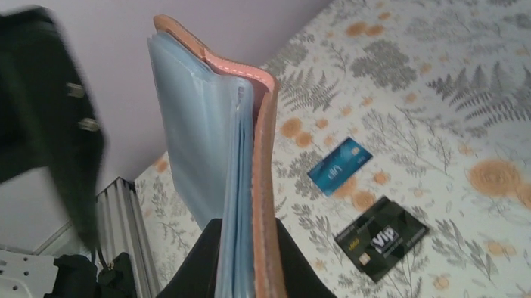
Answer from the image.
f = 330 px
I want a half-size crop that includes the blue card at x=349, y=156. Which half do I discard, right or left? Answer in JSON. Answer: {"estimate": "left"}
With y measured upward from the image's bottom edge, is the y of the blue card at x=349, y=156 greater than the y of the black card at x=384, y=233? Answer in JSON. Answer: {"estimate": "yes"}
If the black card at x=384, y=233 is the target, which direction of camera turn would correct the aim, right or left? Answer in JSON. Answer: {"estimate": "right"}
